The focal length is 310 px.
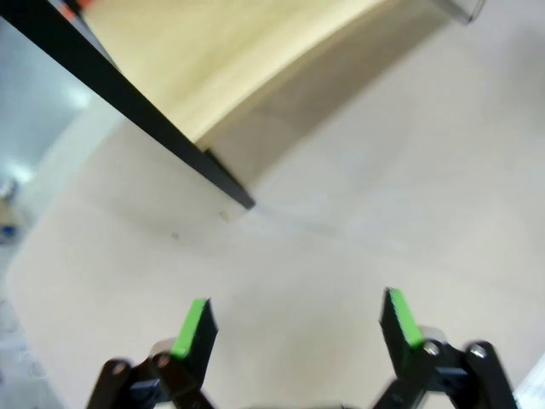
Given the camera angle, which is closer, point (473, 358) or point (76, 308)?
point (473, 358)

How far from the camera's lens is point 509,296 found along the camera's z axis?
280mm

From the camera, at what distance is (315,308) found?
1.000ft

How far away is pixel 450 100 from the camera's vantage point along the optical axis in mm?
318

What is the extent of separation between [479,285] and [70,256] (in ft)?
1.66

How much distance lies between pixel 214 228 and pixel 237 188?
0.08 meters

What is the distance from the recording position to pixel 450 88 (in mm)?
320

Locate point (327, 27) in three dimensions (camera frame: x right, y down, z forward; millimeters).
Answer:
(31, -122, 168)

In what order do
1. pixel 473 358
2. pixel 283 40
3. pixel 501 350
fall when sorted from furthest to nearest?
1. pixel 501 350
2. pixel 283 40
3. pixel 473 358

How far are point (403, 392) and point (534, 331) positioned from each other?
14.04 inches

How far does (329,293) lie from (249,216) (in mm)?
117

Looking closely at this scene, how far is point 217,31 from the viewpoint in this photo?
0.18 meters

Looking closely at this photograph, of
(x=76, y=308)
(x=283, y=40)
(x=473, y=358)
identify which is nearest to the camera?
(x=473, y=358)

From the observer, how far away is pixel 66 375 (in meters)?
0.32

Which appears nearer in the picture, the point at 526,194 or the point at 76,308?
the point at 526,194

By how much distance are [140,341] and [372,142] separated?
35.0 cm

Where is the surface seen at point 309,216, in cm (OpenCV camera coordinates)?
(3.2, -0.3, 31.8)

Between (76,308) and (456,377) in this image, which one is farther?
(76,308)

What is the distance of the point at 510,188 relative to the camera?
29.6cm

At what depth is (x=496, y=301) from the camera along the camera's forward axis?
0.926 feet

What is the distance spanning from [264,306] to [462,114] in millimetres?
324

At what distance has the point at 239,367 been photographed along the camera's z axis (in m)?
0.30

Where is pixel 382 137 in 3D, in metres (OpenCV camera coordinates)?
(0.116, -0.092, 0.321)
